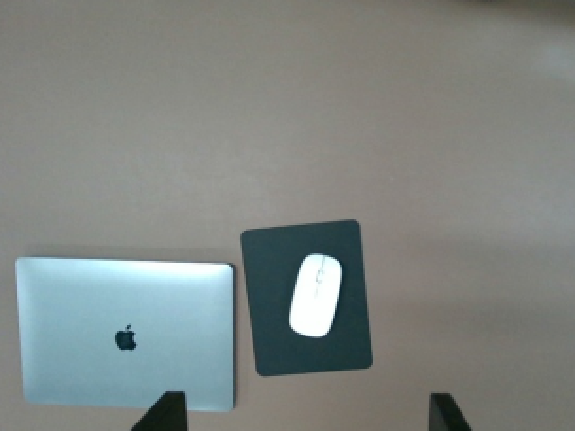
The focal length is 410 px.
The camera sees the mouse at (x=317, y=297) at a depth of 547mm.
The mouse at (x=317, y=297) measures 59mm across.
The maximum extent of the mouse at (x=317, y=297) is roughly 113mm.
